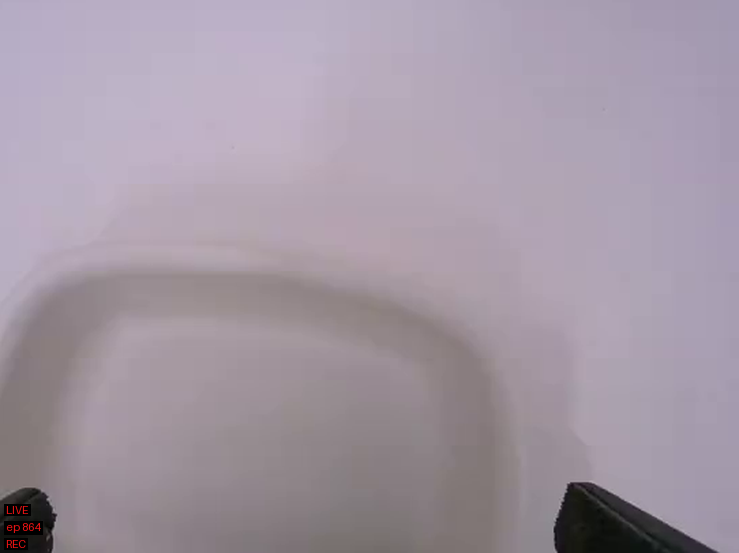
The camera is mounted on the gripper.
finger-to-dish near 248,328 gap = 13.7 cm
